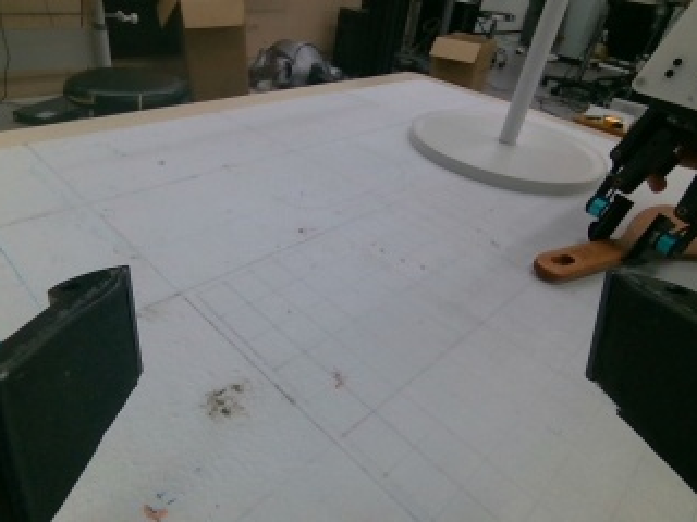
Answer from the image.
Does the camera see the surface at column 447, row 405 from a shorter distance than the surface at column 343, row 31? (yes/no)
Yes
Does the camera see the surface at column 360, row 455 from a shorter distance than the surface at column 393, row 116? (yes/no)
Yes
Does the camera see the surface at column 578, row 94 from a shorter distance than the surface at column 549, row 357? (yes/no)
No
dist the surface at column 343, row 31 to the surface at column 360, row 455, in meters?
3.222
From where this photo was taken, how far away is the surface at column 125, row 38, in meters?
1.994
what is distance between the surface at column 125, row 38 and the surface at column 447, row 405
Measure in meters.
2.293
